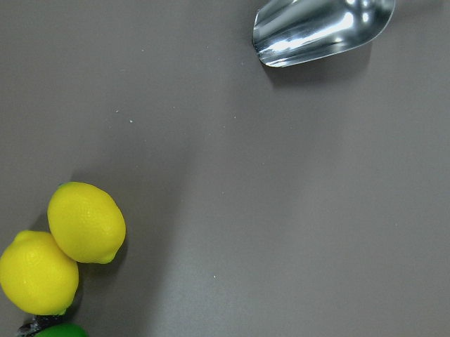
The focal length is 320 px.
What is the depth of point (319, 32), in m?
0.359
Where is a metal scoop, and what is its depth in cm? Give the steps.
Location: (320, 29)
Edges: (252, 34), (380, 34)
Span in the image = 380 - 252 = 128 px
Actual span: about 13.5 cm
Distance = focal length * actual span / span in the image = 320 * 13.5 / 128 = 33.8 cm
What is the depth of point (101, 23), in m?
0.379
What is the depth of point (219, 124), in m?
0.376
